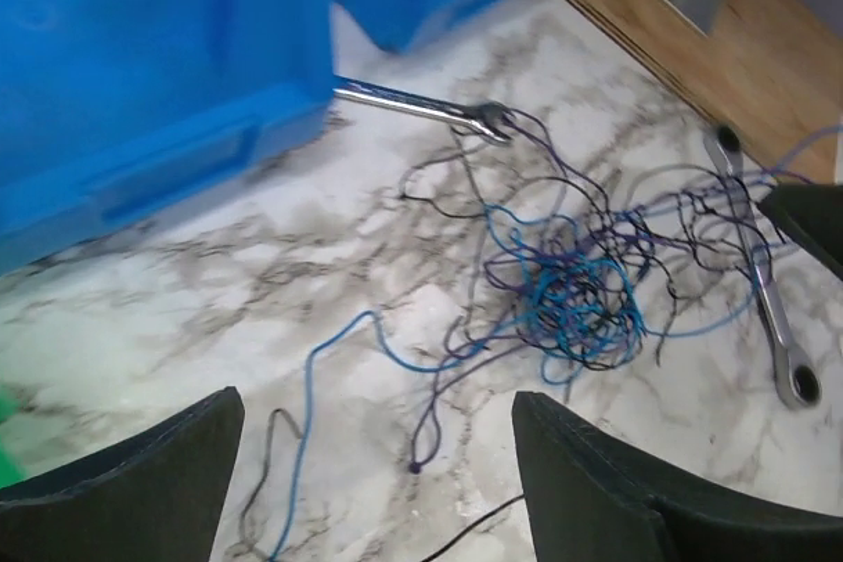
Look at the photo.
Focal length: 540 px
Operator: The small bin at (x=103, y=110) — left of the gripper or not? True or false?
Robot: true
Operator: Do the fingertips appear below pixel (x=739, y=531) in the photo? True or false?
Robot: false
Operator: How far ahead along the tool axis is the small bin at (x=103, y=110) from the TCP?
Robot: roughly 15.7 cm
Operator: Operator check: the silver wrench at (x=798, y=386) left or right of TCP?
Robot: right
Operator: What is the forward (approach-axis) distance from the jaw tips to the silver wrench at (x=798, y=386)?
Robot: roughly 14.0 cm
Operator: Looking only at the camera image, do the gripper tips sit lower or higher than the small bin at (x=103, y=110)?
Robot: lower
